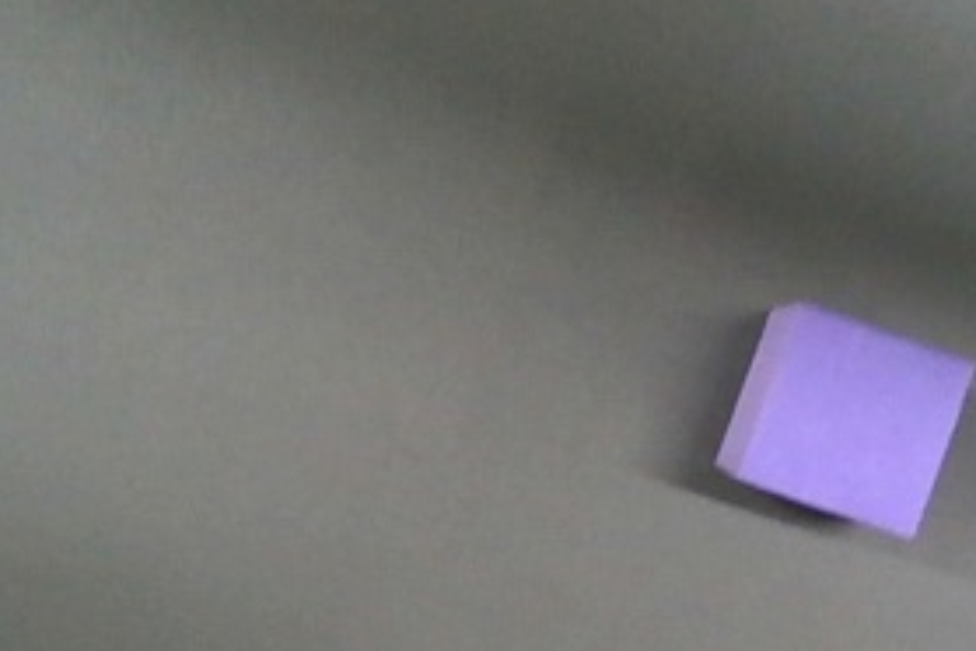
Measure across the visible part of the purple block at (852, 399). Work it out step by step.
True size ~ 6.0 cm
Edges: (812, 509), (877, 331)
Size in pixels = sqrt((877 - 812)**2 + (509 - 331)**2) = 189 px
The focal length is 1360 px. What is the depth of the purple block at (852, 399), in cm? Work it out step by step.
Distance from the camera = focal length * true size / size in pixels = 1360 * 6.0 / 189 = 43.2 cm
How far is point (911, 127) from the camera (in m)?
0.489
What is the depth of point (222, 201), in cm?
48.1
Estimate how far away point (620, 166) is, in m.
0.486
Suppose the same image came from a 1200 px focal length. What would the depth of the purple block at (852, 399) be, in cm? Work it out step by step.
Distance from the camera = focal length * true size / size in pixels = 1200 * 6.0 / 189 = 38.1 cm
